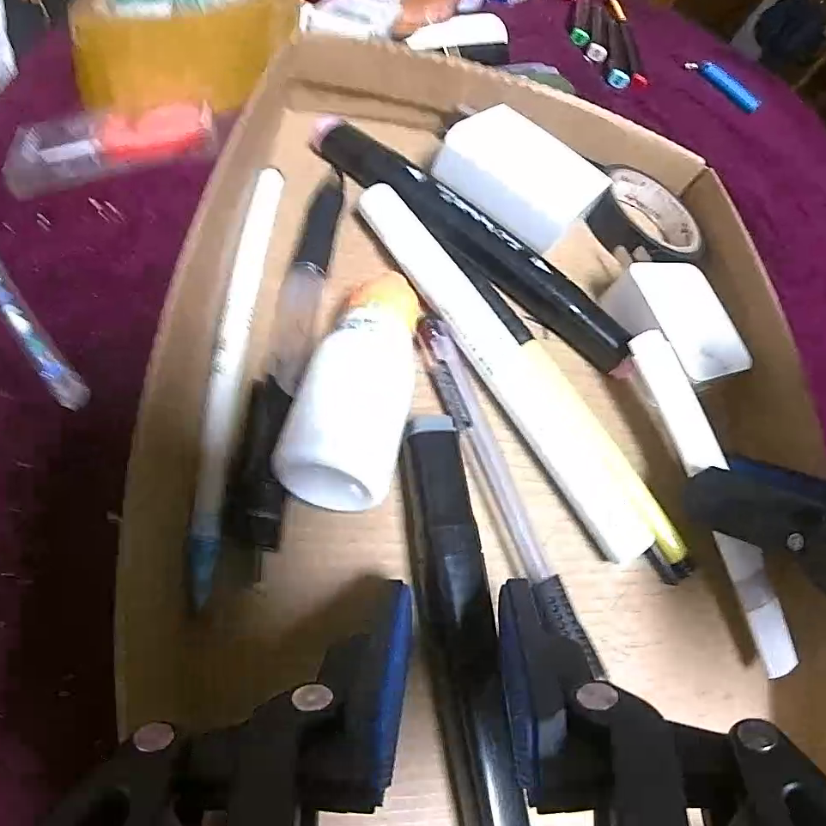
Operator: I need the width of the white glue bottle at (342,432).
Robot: 0.027 m.
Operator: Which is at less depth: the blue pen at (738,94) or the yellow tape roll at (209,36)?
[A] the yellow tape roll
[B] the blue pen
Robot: A
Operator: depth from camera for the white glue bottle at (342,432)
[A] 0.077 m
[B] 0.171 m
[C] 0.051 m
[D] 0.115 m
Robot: D
